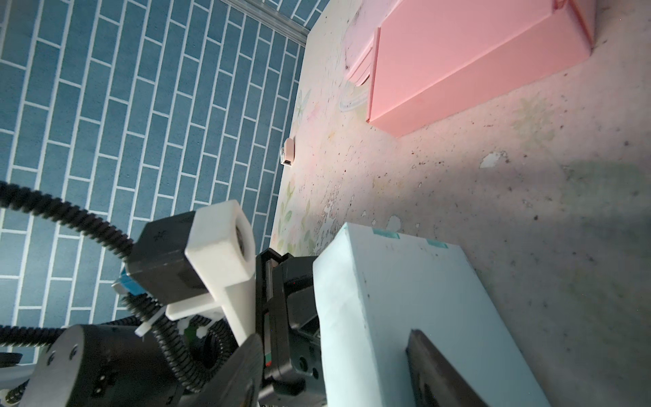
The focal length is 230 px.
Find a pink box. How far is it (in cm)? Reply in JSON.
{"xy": [457, 51], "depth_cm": 15.5}
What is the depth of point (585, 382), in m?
0.11
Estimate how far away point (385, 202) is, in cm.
25.7
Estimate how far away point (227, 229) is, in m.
0.10
